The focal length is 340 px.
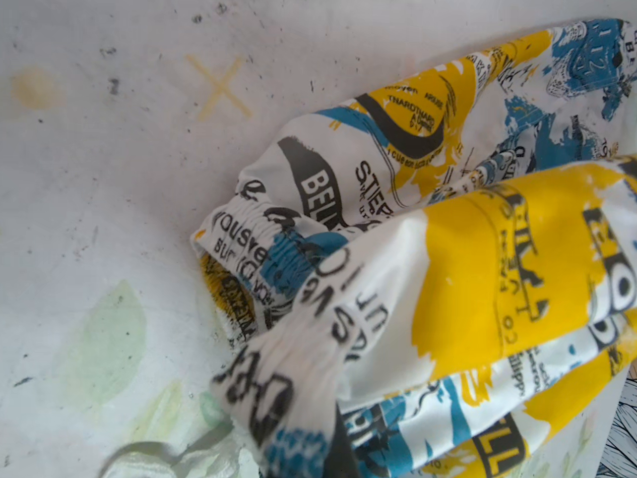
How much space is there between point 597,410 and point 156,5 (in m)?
0.72

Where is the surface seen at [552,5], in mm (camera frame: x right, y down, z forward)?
(194, -182, 276)

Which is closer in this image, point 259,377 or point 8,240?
point 259,377

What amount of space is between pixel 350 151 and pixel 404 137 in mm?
37

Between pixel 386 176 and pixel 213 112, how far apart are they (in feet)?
0.30

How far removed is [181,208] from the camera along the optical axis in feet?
0.46

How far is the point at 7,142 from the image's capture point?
0.11 metres

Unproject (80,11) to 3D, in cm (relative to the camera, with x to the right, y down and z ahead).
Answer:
(-8.1, -7.3, 11.1)

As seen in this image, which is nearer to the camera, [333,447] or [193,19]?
[333,447]

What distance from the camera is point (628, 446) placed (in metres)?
0.65

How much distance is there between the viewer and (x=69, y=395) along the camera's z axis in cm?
13.2

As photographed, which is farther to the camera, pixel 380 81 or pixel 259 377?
pixel 380 81

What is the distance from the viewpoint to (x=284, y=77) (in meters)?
0.16

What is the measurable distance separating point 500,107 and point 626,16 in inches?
11.09

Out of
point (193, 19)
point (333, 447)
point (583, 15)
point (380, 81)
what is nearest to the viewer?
point (333, 447)

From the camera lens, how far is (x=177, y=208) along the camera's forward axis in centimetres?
14.1

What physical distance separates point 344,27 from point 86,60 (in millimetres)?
117

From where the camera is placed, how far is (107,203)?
0.415ft

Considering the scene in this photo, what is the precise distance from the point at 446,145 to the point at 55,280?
0.669 ft

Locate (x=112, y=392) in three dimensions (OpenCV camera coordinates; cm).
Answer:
(-8.4, 5.8, 14.0)

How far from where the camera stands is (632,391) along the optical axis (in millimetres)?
666

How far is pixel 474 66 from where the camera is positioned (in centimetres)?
21.2

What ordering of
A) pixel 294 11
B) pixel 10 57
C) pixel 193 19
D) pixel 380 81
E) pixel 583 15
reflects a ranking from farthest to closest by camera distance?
1. pixel 583 15
2. pixel 380 81
3. pixel 294 11
4. pixel 193 19
5. pixel 10 57
